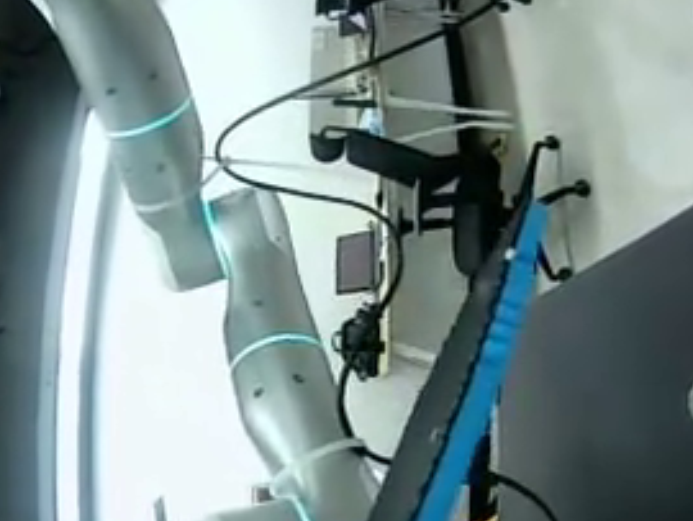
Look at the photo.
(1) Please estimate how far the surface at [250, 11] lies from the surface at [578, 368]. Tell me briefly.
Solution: 3.74 metres
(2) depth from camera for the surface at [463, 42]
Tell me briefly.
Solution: Estimated at 3.74 metres.
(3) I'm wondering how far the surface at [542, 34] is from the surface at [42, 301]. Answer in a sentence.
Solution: That's roughly 3.14 metres.
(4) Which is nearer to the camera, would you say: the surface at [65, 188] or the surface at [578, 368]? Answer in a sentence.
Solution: It looks like the surface at [578, 368] is nearer.
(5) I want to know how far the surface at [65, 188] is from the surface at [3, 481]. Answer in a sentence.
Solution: They're about 1.86 metres apart.
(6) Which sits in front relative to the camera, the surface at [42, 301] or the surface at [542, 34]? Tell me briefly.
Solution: Should be the surface at [542, 34].
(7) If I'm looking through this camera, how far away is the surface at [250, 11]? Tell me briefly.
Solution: Looks like 3.64 metres.
